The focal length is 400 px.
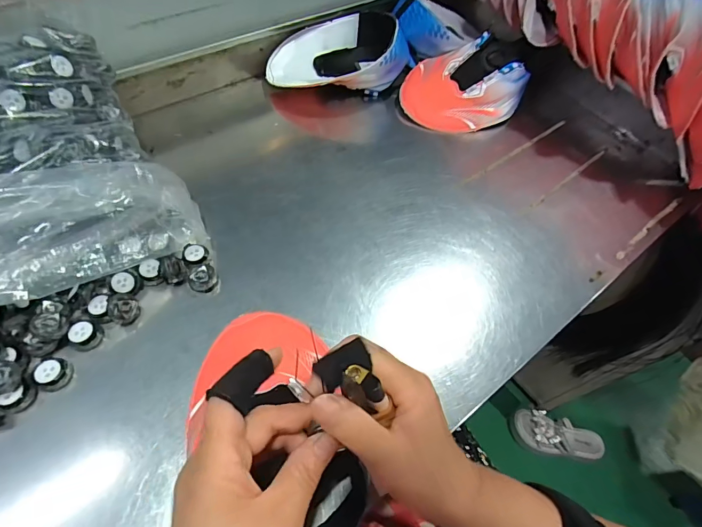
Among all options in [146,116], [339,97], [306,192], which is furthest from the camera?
[339,97]

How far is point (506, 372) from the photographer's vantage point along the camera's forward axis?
1.343ft

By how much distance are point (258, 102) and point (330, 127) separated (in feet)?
0.371

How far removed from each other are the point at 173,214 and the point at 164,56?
0.778 ft

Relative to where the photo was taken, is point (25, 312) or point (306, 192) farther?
point (306, 192)

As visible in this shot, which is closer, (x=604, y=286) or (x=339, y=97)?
(x=604, y=286)

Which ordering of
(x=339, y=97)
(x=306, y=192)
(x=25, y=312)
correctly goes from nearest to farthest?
(x=25, y=312) < (x=306, y=192) < (x=339, y=97)

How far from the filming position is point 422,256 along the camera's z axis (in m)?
0.468

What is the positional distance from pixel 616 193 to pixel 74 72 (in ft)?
2.161

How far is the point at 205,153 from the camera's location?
20.17 inches

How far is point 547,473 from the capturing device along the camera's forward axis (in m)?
1.050

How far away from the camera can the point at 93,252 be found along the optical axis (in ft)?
1.190

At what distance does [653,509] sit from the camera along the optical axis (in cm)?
108.1

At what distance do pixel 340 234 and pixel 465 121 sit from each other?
26.3cm

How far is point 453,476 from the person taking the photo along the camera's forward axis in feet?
0.805

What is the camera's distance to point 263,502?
0.198 metres

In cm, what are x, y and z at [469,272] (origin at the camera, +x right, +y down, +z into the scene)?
(13.5, 1.0, 46.2)

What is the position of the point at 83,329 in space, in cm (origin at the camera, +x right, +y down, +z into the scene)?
(-24.5, 6.0, 36.9)

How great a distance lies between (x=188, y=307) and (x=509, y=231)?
0.381 metres

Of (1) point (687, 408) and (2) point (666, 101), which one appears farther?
(1) point (687, 408)

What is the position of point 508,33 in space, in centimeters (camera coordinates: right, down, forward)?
(22.8, -33.3, 58.4)

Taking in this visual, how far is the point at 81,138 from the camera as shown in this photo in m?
0.391

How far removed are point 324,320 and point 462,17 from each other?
0.606m
